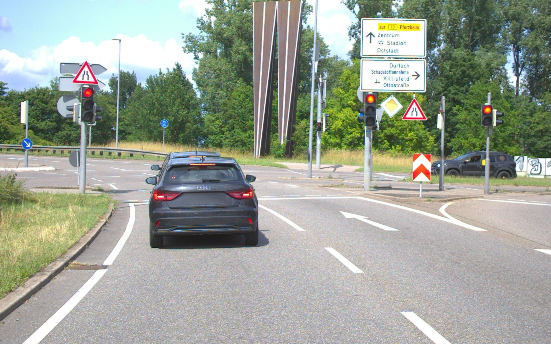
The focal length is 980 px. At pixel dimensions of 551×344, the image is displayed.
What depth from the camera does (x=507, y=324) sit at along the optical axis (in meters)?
8.87

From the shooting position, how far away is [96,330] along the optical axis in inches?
332

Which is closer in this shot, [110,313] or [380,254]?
[110,313]

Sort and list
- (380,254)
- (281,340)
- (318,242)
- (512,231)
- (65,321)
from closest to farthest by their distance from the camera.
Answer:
1. (281,340)
2. (65,321)
3. (380,254)
4. (318,242)
5. (512,231)

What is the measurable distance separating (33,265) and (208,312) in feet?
10.6

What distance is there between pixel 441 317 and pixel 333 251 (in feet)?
18.5

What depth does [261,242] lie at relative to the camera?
15336 mm

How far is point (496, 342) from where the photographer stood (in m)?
8.01

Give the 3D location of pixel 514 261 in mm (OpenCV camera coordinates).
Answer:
(3434, 1314, 14038)

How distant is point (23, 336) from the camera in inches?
324

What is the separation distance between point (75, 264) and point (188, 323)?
14.9 ft

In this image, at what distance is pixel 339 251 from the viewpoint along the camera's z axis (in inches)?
582

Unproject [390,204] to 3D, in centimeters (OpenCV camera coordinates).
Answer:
(302, 93, 2536)

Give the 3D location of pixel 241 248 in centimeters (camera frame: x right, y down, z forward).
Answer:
(-50, 124, 1528)

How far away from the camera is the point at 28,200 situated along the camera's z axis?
71.5 ft

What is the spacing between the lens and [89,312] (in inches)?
371

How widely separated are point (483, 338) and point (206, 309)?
9.04 feet

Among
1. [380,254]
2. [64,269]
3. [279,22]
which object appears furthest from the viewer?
[279,22]

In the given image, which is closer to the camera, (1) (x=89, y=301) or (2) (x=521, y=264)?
(1) (x=89, y=301)

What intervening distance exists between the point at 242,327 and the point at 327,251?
6.20 meters

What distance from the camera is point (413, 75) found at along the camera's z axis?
3319 centimetres

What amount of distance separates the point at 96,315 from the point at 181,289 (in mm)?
1893

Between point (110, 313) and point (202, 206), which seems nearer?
point (110, 313)
